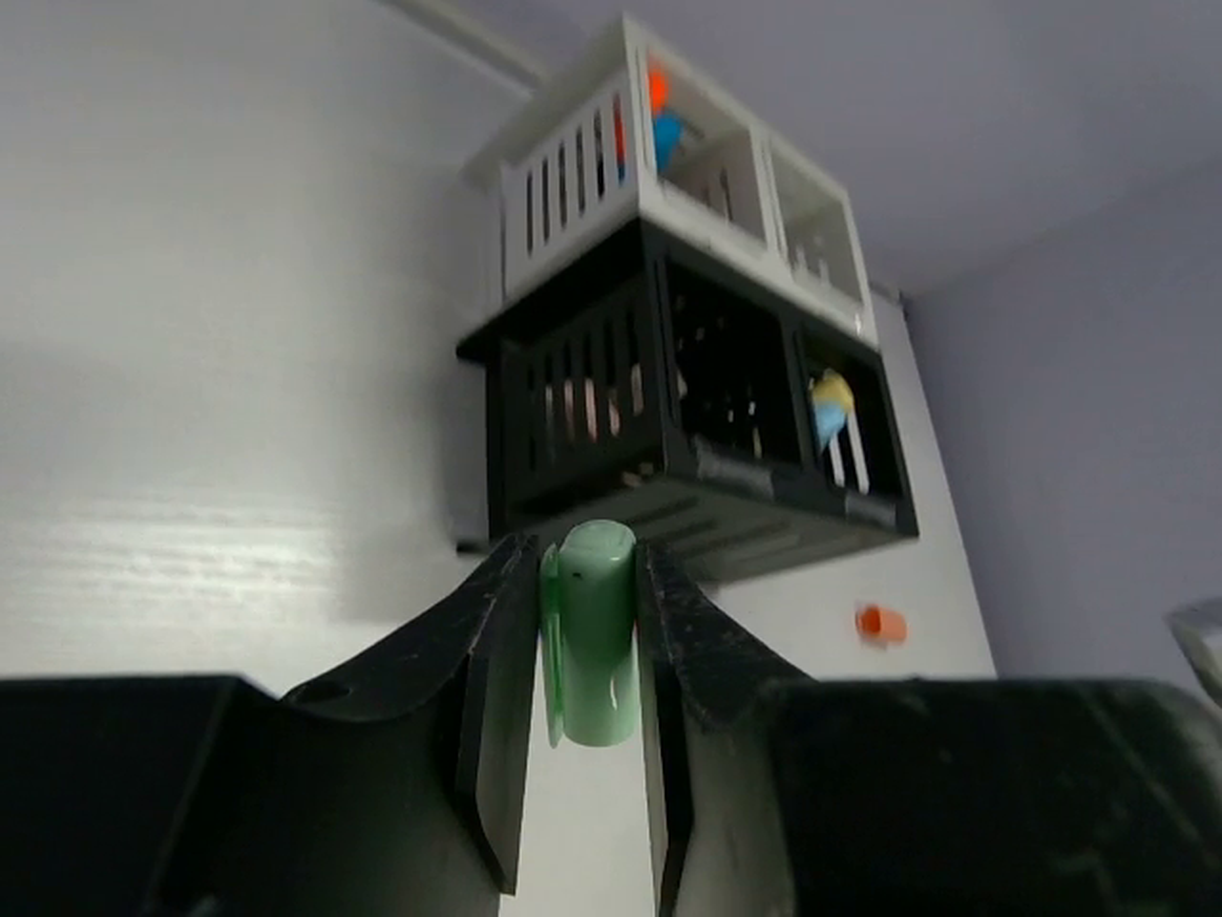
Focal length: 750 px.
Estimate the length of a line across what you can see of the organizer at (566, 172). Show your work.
Physical size ≈ 20.7 cm
Edge pixels: (477, 156), (842, 189)
Size in pixels = √((842 - 477)² + (189 - 156)²) = 366 px
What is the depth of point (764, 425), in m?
0.33
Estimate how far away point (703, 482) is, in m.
0.26
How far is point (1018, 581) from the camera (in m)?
0.76
